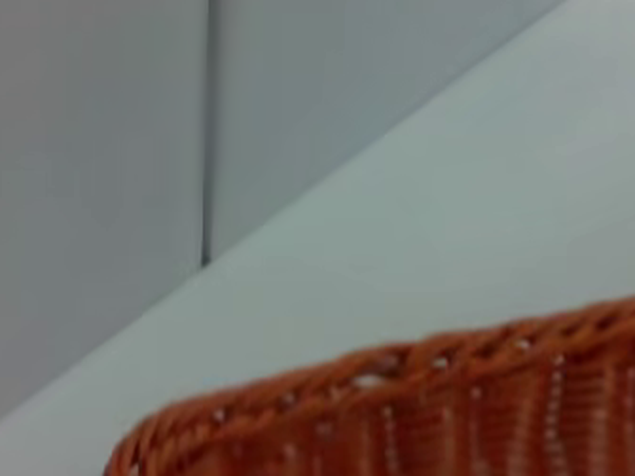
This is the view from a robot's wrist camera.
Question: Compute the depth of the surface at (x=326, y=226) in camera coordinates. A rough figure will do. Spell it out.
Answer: fifty-one centimetres

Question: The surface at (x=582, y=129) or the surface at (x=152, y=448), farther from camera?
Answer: the surface at (x=582, y=129)

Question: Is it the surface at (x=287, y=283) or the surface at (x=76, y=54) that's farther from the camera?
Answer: the surface at (x=287, y=283)

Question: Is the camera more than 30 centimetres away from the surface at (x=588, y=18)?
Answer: yes

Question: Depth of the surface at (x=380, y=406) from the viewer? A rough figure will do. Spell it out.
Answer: thirty-six centimetres

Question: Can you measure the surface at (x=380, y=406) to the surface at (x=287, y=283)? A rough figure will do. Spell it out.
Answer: fourteen centimetres

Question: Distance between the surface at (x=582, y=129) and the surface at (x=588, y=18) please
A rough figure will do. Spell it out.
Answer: nine centimetres

